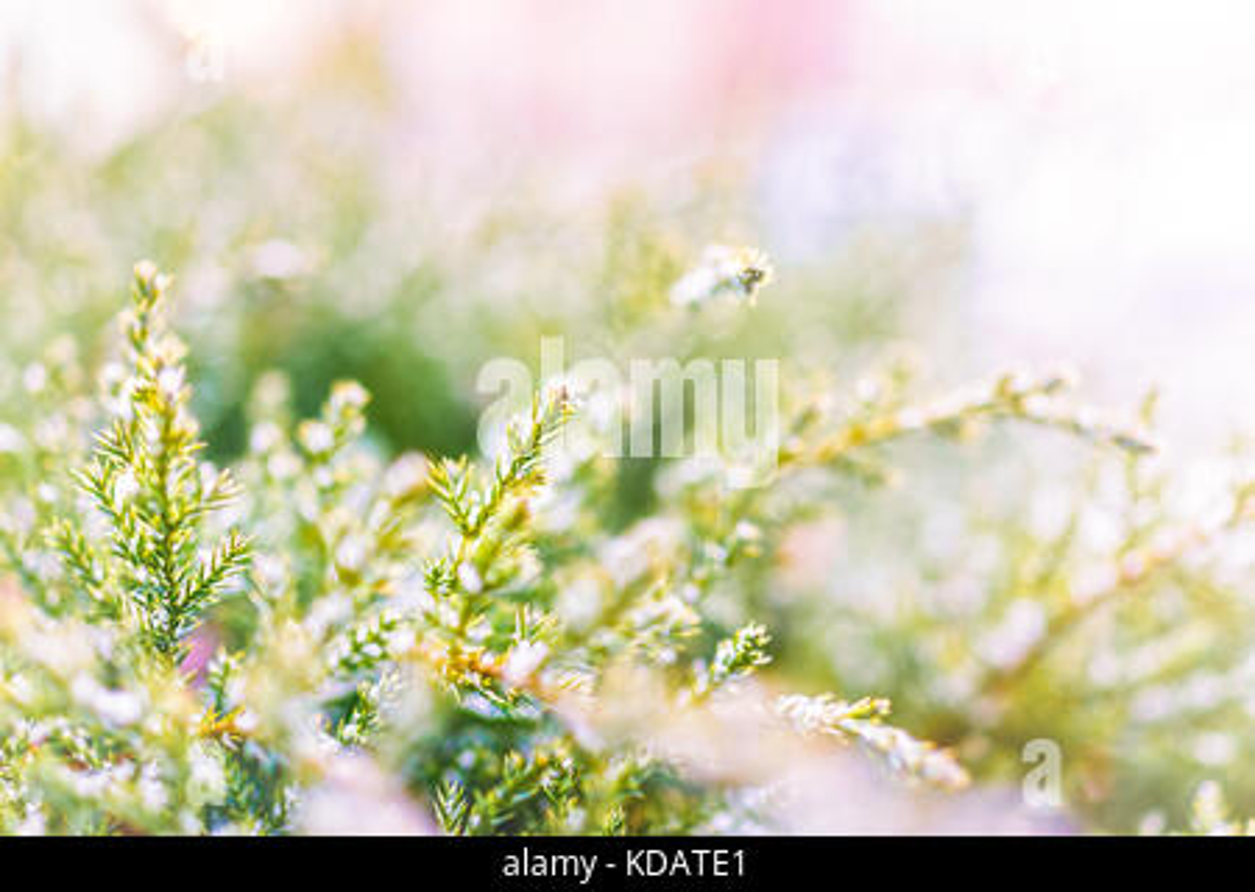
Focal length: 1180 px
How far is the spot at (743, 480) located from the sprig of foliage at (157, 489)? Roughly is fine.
0.11 meters
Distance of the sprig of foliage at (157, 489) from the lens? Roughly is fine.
0.19 meters
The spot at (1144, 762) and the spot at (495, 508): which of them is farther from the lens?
the spot at (1144, 762)
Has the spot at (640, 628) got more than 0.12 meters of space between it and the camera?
yes
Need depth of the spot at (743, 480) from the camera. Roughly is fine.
0.24 meters
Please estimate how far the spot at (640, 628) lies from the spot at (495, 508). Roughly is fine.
0.03 meters
